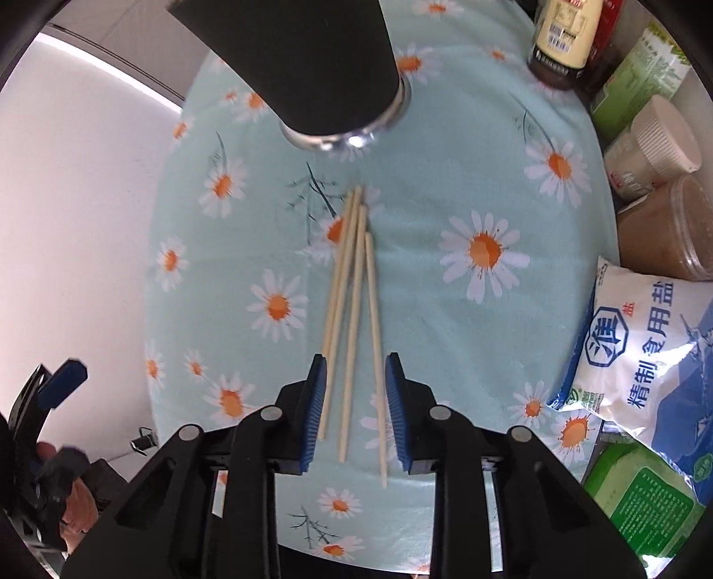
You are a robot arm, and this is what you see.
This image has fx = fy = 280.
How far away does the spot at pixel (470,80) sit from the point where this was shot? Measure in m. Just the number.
0.163
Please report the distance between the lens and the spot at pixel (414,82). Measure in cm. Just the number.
17.7
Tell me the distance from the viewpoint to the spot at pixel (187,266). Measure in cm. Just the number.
23.4
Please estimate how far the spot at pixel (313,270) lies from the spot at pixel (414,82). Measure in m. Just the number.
0.184
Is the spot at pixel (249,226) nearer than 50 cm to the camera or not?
yes
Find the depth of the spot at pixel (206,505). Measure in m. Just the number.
0.050
